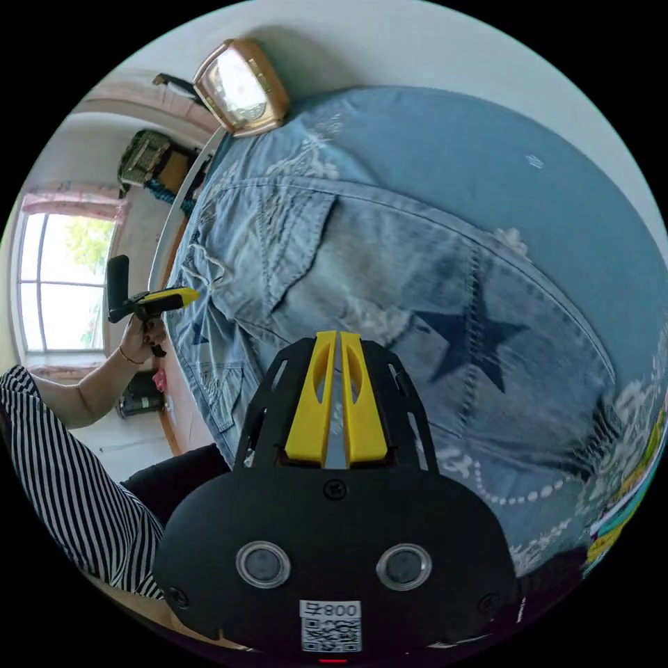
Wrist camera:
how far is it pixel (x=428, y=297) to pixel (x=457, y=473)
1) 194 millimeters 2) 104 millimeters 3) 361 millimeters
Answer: 1)
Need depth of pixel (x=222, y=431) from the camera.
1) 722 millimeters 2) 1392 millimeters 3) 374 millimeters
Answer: 3)
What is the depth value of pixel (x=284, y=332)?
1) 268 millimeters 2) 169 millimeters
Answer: 1)
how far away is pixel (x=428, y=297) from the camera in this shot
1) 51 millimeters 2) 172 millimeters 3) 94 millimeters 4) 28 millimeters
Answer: 2)
